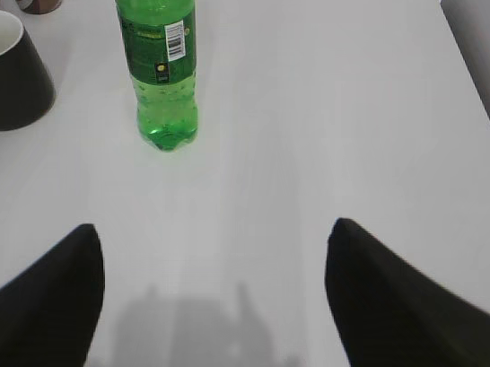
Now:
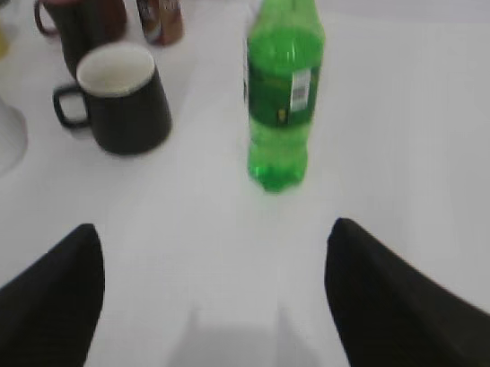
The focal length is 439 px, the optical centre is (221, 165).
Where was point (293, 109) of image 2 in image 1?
[172, 64]
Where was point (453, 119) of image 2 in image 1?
[329, 67]
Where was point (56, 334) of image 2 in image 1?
on the gripper
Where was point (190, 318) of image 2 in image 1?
hidden
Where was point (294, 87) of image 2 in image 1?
[169, 40]
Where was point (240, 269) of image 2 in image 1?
[140, 230]
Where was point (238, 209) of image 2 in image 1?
[133, 172]
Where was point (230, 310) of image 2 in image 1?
[132, 271]
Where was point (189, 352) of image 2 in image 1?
hidden
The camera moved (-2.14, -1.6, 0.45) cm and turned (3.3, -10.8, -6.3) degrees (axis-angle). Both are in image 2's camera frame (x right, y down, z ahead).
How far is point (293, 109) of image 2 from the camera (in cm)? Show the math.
In image 1: (172, 64)
Lens distortion: small
Corrected for the turn = (172, 64) rotated by (-3.3, 10.8, 6.3) degrees = (265, 90)
Disparity in x = 265 - 293 = -28 px
Pixels from centre = 265 - 221 = 44 px
Depth = (focal length × move right - pixels from centre × move ahead) / disparity = (439 × (-2.14) - 44 × 0.45) / (-28) = (-939.46 - 19.8) / (-28) = -959.26 / (-28) = 34.3 cm
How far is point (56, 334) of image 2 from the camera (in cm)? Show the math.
In image 1: it moves with the camera, so can't triangulate
Depth by eye ≈ 9.0 cm
